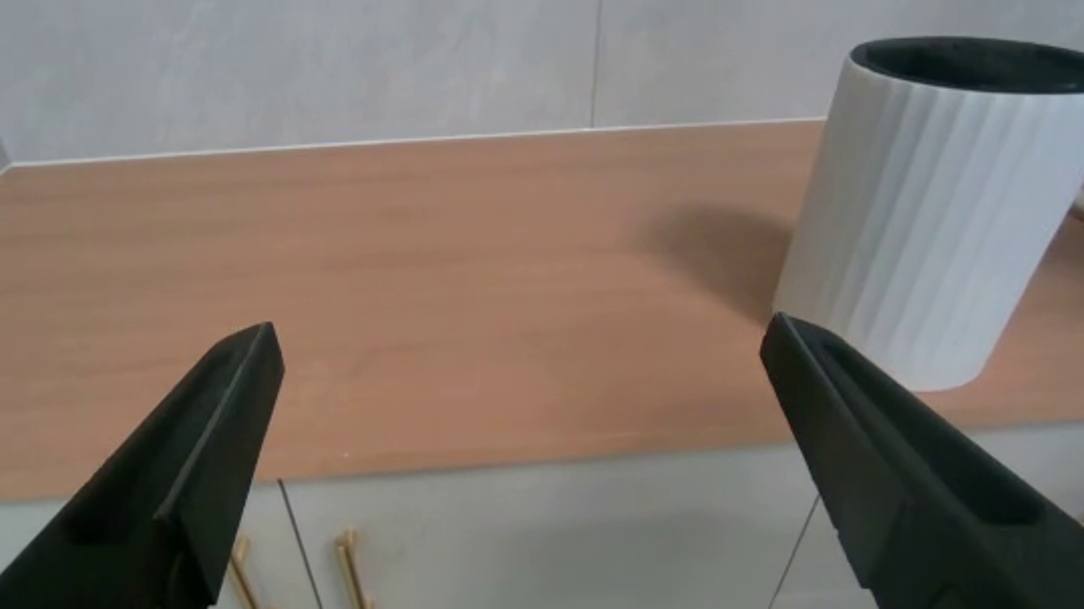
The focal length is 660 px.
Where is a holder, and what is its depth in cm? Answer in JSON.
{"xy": [942, 201], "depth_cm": 38.1}
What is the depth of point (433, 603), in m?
0.548
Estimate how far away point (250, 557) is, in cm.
47.7
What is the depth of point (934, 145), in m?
0.369
